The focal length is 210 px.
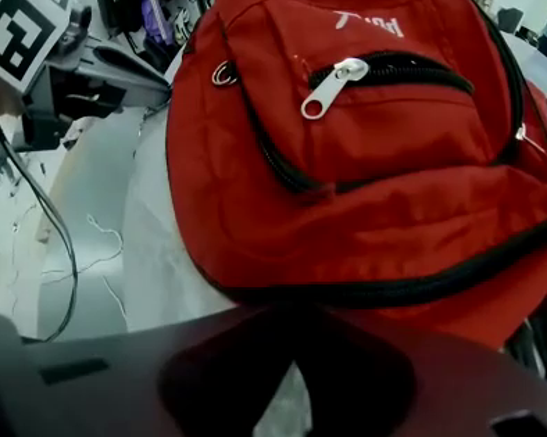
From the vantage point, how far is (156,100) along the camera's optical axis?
0.605ft

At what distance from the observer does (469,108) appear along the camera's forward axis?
0.315 ft

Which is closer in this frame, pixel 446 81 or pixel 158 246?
pixel 446 81

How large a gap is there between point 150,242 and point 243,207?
79 mm

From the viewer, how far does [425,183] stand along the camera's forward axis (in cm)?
9.1

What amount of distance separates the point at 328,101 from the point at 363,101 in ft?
0.064

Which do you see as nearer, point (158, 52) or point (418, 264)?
point (418, 264)

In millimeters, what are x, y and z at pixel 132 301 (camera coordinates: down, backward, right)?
(59, -130, -98)

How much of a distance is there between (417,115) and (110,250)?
133.8cm

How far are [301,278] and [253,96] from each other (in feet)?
0.377

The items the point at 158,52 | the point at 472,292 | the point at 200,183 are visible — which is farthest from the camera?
the point at 158,52

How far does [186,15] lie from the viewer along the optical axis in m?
1.540

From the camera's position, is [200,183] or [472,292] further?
[200,183]

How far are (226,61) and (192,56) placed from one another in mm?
42

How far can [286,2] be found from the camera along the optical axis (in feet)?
0.357

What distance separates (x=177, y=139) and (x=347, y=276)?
15.3 cm

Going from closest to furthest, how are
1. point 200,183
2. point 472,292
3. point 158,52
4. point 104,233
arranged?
point 472,292, point 200,183, point 104,233, point 158,52

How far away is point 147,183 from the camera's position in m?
0.165

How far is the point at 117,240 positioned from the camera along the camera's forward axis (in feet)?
3.308

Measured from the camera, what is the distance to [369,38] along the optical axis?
0.094 m

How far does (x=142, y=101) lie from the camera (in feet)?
0.573

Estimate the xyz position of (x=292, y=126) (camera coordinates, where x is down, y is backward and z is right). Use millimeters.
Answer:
(-51, -110, 10)

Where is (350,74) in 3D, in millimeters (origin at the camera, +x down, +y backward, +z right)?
(-79, -94, 41)
